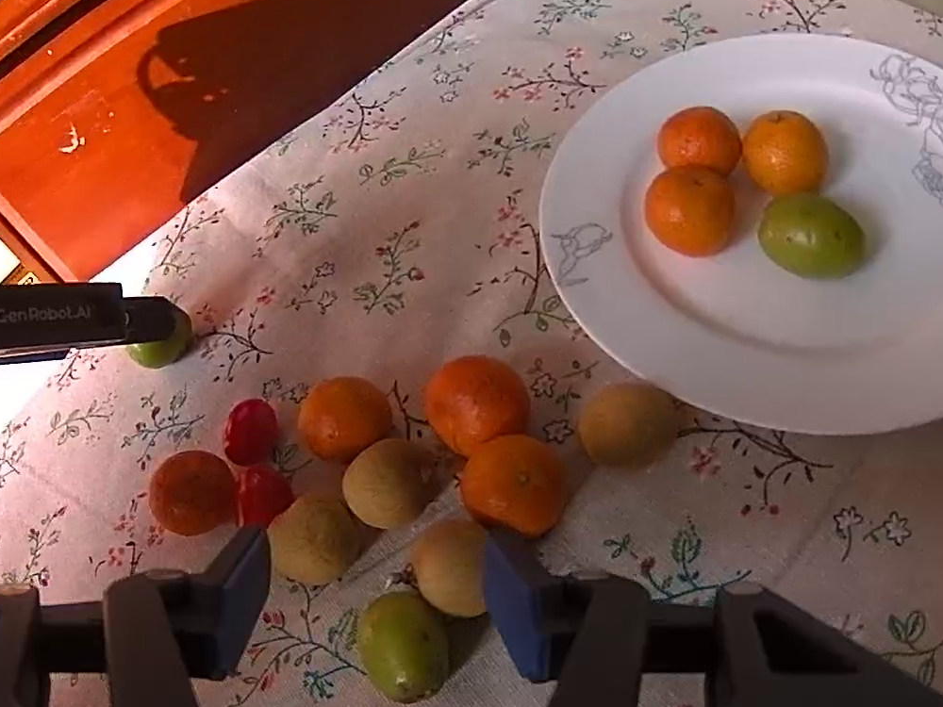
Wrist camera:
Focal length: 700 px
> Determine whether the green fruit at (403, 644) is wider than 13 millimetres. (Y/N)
Y.
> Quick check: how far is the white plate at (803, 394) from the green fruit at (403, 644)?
The 3D distance between the white plate at (803, 394) and the green fruit at (403, 644) comes to 132 millimetres.
